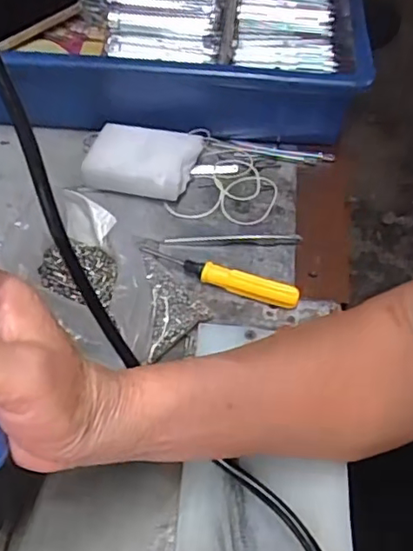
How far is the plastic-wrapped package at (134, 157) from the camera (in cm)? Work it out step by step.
Opposite edges: (82, 160), (190, 178)
Real size across the view ≈ 8.9 cm
Size in the image = √((190 - 82)² + (178 - 160)²) = 109 px
Focal length ≈ 570 px
Depth = focal length × real size / size in the image = 570 × 8.9 / 109 = 46.5 cm
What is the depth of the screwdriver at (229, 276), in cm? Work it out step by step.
Opposite edges: (142, 250), (300, 295)
Real size across the view ≈ 11.7 cm
Size in the image = √((300 - 142)² + (295 - 250)²) = 164 px
Depth = focal length × real size / size in the image = 570 × 11.7 / 164 = 40.7 cm
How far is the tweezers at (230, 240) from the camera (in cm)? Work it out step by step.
Opposite edges: (163, 239), (301, 239)
Real size across the view ≈ 10.6 cm
Size in the image = 301 - 163 = 138 px
Depth = focal length × real size / size in the image = 570 × 10.6 / 138 = 43.8 cm
